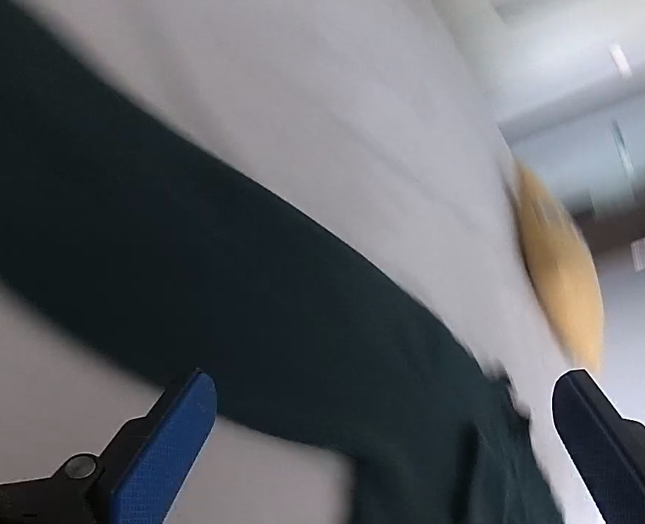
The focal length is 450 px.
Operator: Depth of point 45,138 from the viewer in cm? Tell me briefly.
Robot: Approximately 18.4 centimetres.
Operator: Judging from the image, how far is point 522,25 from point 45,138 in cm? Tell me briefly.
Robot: approx 259.3 centimetres
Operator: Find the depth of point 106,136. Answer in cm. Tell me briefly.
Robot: About 21.4 centimetres from the camera.
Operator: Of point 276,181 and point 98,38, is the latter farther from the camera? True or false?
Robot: False.
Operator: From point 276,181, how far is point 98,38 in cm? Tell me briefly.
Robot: About 17.4 centimetres apart.
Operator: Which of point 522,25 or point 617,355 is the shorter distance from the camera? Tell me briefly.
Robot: Point 522,25 is the nearer one.
